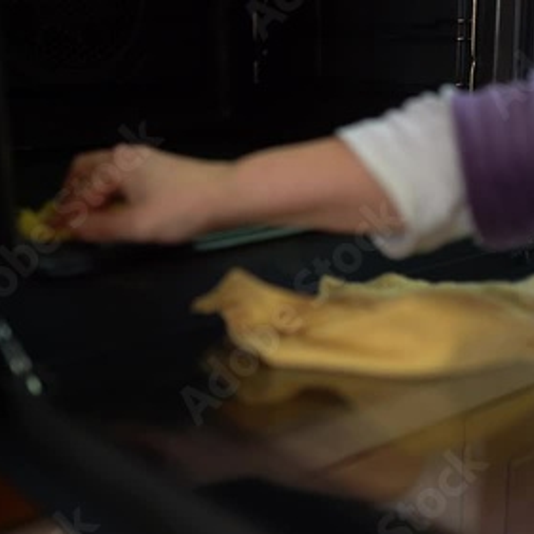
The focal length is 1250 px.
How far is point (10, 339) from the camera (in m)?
1.006
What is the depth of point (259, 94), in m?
1.209
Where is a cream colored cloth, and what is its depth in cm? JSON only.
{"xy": [392, 324], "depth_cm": 115.2}
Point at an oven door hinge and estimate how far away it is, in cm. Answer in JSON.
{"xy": [16, 356], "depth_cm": 100.8}
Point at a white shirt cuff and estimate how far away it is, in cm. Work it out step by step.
Location: (417, 171)
Edge pixels: (403, 107), (432, 249)
Apparent size = √((432 - 403)² + (249 - 107)²) = 145 px
Physical size ≈ 9.4 cm
Distance from the camera = focal length · physical size / apparent size = 1250 · 9.4 / 145 = 81.0 cm
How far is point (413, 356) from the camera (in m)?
1.103
